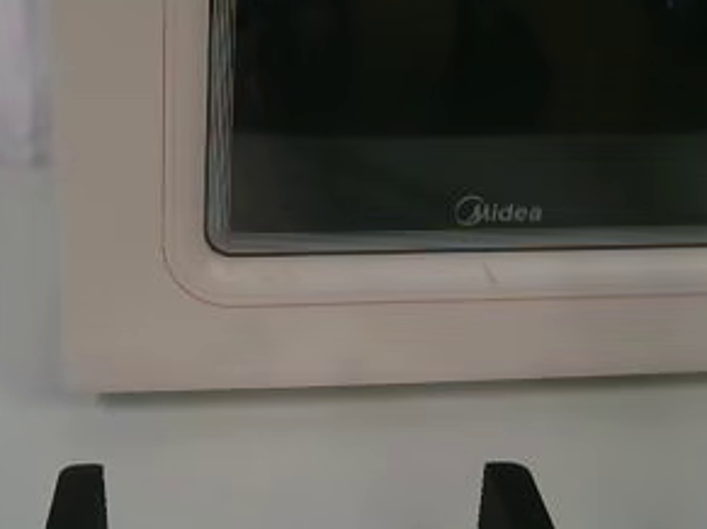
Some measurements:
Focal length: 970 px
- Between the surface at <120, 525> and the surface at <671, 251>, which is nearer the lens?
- the surface at <120, 525>
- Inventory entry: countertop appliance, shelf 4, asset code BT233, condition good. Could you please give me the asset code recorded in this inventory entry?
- The asset code recorded is BT233.
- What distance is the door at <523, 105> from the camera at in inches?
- 14.3 in
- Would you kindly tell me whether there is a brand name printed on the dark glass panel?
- Yes, there is a brand name printed on the dark glass.
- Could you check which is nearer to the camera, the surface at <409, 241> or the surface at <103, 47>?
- the surface at <103, 47>
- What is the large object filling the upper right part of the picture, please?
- A cream Midea microwave
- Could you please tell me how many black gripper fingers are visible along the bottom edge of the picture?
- There are two black gripper fingers visible.
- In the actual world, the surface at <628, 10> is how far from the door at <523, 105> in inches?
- 1.9 in
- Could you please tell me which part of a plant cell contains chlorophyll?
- The chloroplast
